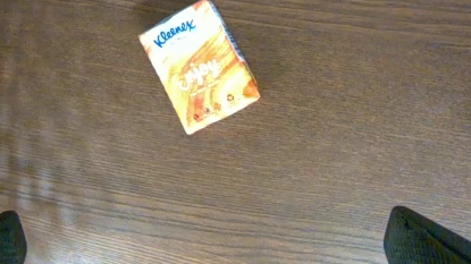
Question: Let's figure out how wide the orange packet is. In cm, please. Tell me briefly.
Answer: Roughly 5.3 centimeters.

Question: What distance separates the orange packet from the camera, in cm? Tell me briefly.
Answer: It's 23.7 centimeters away.

